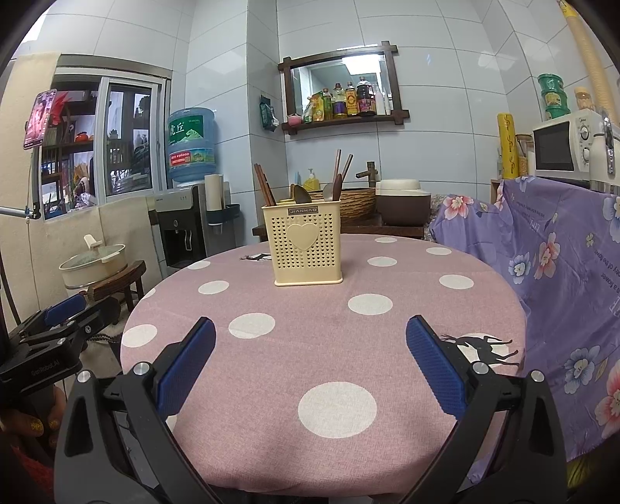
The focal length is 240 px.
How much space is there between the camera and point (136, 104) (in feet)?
2.961

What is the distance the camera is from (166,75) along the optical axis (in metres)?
0.961

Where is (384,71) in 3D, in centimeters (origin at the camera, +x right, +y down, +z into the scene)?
(44.3, -107.9, 109.2)

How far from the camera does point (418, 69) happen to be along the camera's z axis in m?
1.007

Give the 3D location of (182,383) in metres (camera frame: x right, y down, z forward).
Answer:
(-0.048, 0.050, 0.070)

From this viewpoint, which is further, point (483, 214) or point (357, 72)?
point (357, 72)

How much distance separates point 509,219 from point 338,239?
88.8 centimetres

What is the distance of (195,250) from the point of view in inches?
41.54

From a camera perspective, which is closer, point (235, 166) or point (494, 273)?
point (494, 273)

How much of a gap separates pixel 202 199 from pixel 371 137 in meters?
0.989

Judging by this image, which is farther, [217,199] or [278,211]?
[217,199]

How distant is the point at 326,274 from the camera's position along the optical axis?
0.449 meters

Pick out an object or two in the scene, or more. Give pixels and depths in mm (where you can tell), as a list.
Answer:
- pink polka-dot cloth [310,342]: 283 mm
- basket [349,199]: 999 mm
- cream perforated utensil holder [306,245]: 433 mm
- microwave [566,146]
- purple floral cloth [561,271]

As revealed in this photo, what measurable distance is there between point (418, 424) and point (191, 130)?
4.165 ft

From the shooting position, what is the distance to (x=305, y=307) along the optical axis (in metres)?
0.372

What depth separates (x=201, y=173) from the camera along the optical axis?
3.467ft

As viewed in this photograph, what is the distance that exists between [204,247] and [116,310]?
99.3 centimetres

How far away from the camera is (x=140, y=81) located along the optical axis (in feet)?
2.690
